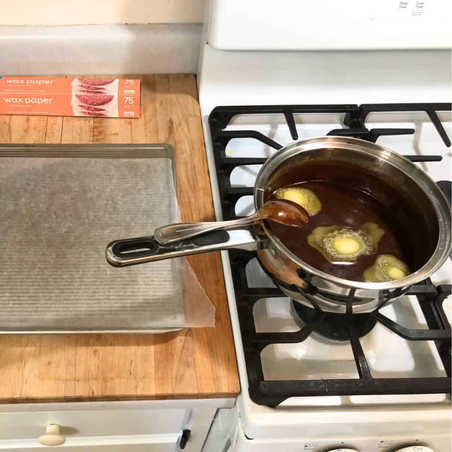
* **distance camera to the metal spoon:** 0.806 m.
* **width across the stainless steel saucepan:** 0.198 m.
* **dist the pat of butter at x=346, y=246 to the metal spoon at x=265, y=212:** 0.127 m.
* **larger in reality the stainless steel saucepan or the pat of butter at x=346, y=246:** The stainless steel saucepan.
